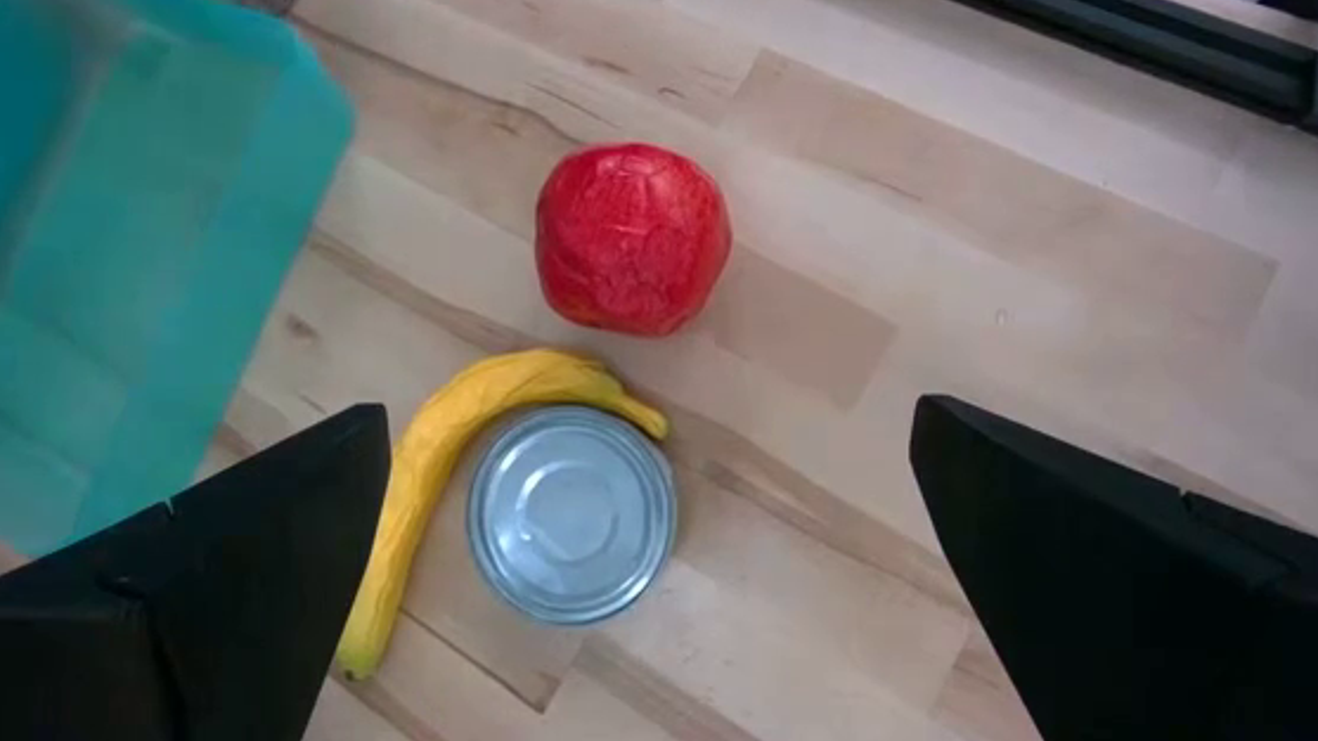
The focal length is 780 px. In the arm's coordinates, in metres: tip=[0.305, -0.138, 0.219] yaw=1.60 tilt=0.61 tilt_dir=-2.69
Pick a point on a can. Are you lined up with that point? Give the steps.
Can: pixel (571, 514)
Going straight down, the gripper lands at: (770, 461)
Error right in the image ≈ -0.077 m
Error up in the image ≈ -0.021 m
Image right, in the arm's axes = (cos(yaw), sin(yaw)) = (cos(1.60), sin(1.60)) = (-0.029, 1.000)
Image up, in the arm's axes = (-sin(yaw), cos(yaw)) = (-1.000, -0.029)
Move = error right · image right + error up · image up = -0.077 · (-0.029, 1.000) + (-0.021) · (-1.000, -0.029) = (0.023, -0.076) m
New position = tip + move = (0.305, -0.138) + (0.023, -0.076) = (0.328, -0.214) m
Distance to move = √(0.023² + (-0.076)²) = 0.079 m
Lined up (within 0.02 m)? 0.079 ≥ 0.02, so no
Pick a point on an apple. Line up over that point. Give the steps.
Apple: pixel (632, 240)
Going straight down, the gripper lands at: (770, 461)
Error right in the image ≈ -0.040 m
Error up in the image ≈ 0.077 m
Image right, in the arm's axes = (cos(yaw), sin(yaw)) = (cos(1.60), sin(1.60)) = (-0.029, 1.000)
Image up, in the arm's axes = (-sin(yaw), cos(yaw)) = (-1.000, -0.029)
Move = error right · image right + error up · image up = -0.040 · (-0.029, 1.000) + 0.077 · (-1.000, -0.029) = (-0.076, -0.042) m
New position = tip + move = (0.305, -0.138) + (-0.076, -0.042) = (0.229, -0.180) m
Distance to move = √((-0.076)² + (-0.042)²) = 0.087 m
Lined up already (within 0.02 m)? 0.087 ≥ 0.02, so no
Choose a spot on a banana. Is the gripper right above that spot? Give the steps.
Banana: pixel (436, 484)
Going straight down, the gripper lands at: (770, 461)
Error right in the image ≈ -0.138 m
Error up in the image ≈ -0.009 m
Image right, in the arm's axes = (cos(yaw), sin(yaw)) = (cos(1.60), sin(1.60)) = (-0.029, 1.000)
Image up, in the arm's axes = (-sin(yaw), cos(yaw)) = (-1.000, -0.029)
Move = error right · image right + error up · image up = -0.138 · (-0.029, 1.000) + (-0.009) · (-1.000, -0.029) = (0.013, -0.138) m
New position = tip + move = (0.305, -0.138) + (0.013, -0.138) = (0.318, -0.276) m
Distance to move = √(0.013² + (-0.138)²) = 0.139 m
Lined up (within 0.02 m)? 0.139 ≥ 0.02, so no
